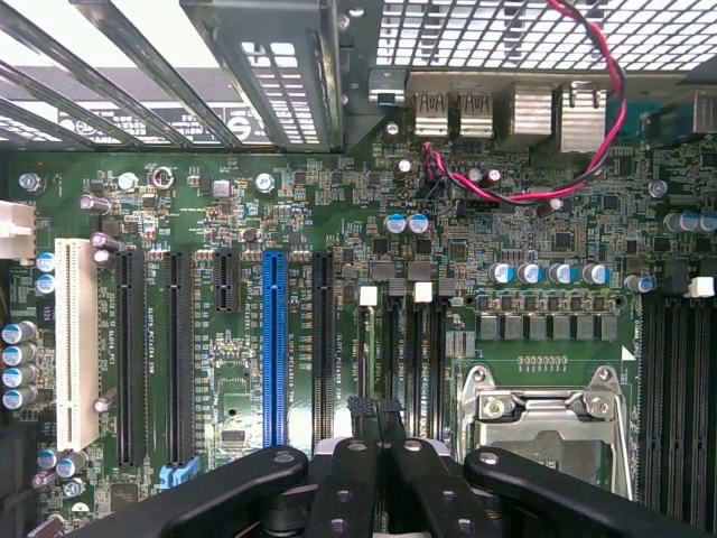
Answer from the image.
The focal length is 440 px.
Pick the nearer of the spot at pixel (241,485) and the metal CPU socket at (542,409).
spot at pixel (241,485)
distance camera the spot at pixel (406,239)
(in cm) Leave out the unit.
19.3
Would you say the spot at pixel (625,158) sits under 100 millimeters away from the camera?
no
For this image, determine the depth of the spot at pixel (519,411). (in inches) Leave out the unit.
7.5
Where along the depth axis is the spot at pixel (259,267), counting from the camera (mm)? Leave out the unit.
192
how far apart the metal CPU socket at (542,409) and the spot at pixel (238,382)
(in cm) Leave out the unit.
13.2
